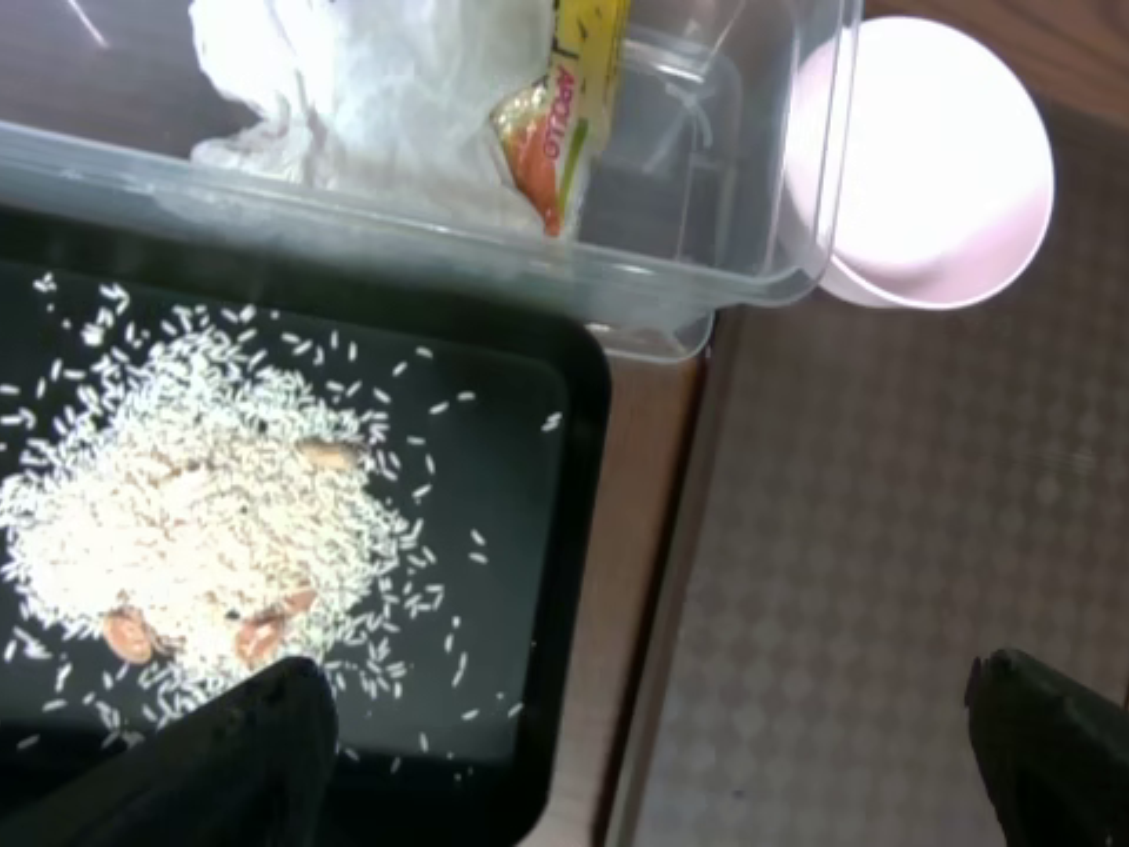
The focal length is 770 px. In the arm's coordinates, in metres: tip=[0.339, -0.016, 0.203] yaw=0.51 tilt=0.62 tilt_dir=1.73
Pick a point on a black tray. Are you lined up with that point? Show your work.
Black tray: pixel (459, 796)
Where the gripper would land, going straight down: (511, 570)
Gap right in the picture ≈ -0.016 m
Gap up in the picture ≈ -0.084 m
Picture right, in the arm's axes = (cos(yaw), sin(yaw)) = (cos(0.51), sin(0.51)) = (0.873, 0.488)
Picture up, in the arm's axes = (-sin(yaw), cos(yaw)) = (-0.488, 0.873)
Move = gap right × picture right + gap up × picture up = -0.016 × (0.873, 0.488) + (-0.084) × (-0.488, 0.873) = (0.027, -0.081) m
Goal = tip + move = (0.339, -0.016) + (0.027, -0.081) = (0.366, -0.097) m
Length of the move = √(0.027² + (-0.081)²) = 0.085 m
Lined up (within 0.02 m)? 0.085 ≥ 0.02, so no
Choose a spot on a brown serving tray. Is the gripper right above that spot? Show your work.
Brown serving tray: pixel (939, 450)
Where the gripper would land, going straight down: (511, 570)
Gap right in the picture ≈ 0.190 m
Gap up in the picture ≈ 0.053 m
Picture right, in the arm's axes = (cos(yaw), sin(yaw)) = (cos(0.51), sin(0.51)) = (0.873, 0.488)
Picture up, in the arm's axes = (-sin(yaw), cos(yaw)) = (-0.488, 0.873)
Move = gap right × picture right + gap up × picture up = 0.190 × (0.873, 0.488) + 0.053 × (-0.488, 0.873) = (0.140, 0.139) m
Goal = tip + move = (0.339, -0.016) + (0.140, 0.139) = (0.479, 0.123) m
Length of the move = √(0.140² + 0.139²) = 0.197 m
Lined up (within 0.02 m)? 0.197 ≥ 0.02, so no
